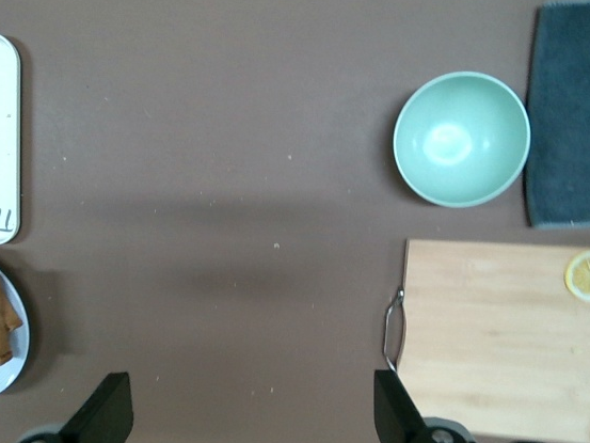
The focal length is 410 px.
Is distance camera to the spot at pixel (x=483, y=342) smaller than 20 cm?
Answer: nope
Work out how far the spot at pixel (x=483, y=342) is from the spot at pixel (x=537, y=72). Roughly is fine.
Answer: About 31 cm, straight-line.
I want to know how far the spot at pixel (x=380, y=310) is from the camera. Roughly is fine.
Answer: About 51 cm.
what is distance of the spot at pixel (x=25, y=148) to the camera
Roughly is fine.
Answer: I'd say 51 cm.
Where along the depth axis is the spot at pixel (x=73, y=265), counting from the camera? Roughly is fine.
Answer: 53 cm from the camera.
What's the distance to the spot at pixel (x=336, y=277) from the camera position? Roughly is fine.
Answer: 50 cm.
